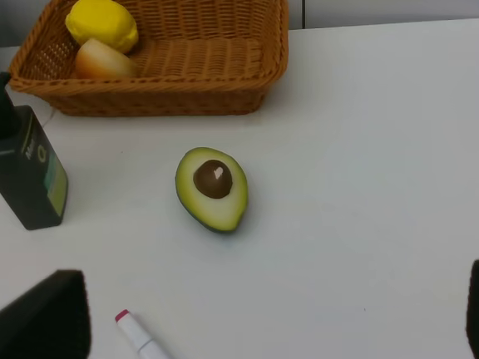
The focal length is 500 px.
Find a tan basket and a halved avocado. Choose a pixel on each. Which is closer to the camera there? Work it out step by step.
Tan basket: pixel (163, 97), depth ~ 53.4 cm
Halved avocado: pixel (213, 189), depth ~ 44.1 cm
Compare the depths: 44.1 < 53.4
Closer: halved avocado
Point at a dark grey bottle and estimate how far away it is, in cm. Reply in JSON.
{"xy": [29, 172], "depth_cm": 41.8}
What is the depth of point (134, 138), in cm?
55.6
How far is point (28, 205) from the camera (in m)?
0.44
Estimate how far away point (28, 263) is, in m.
0.45
